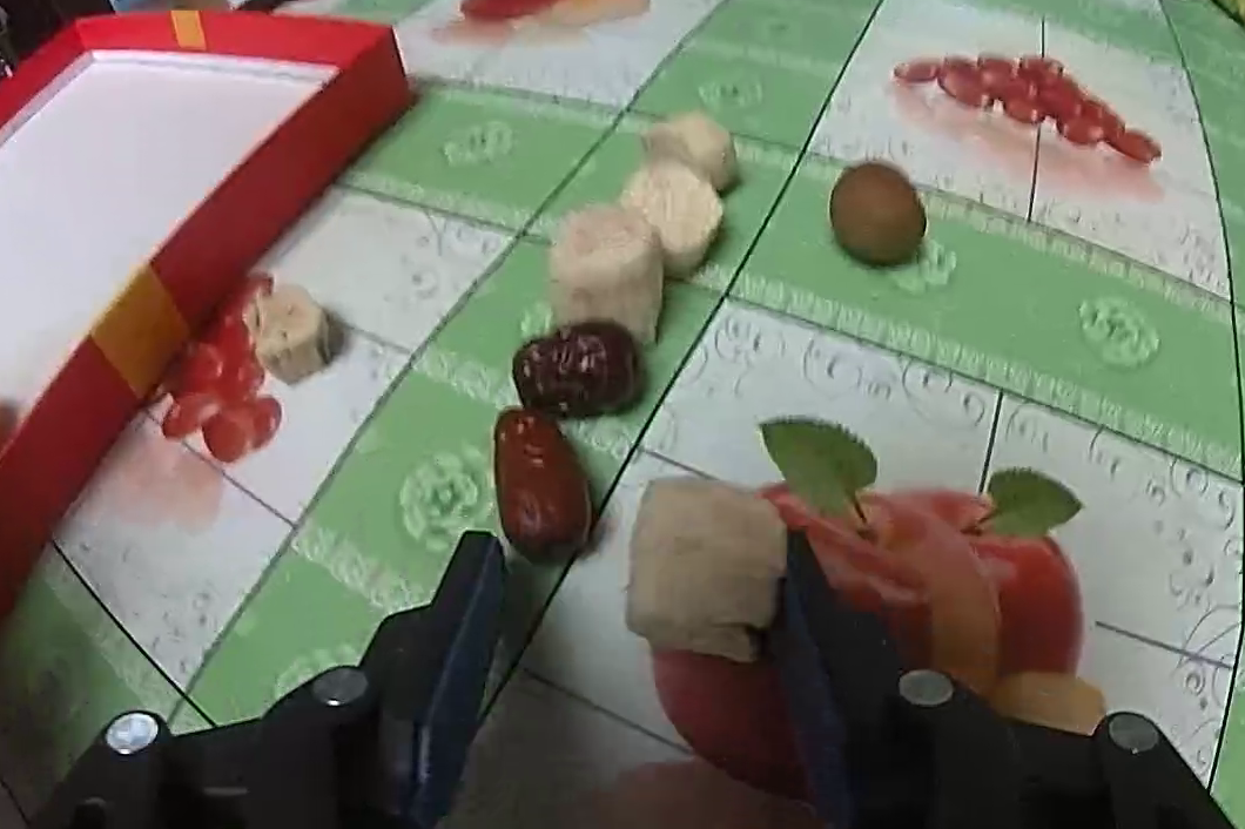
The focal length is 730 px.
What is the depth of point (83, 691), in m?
0.119
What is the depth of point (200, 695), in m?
0.119
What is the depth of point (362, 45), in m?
0.220
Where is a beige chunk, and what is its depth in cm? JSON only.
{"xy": [705, 543], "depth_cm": 10.7}
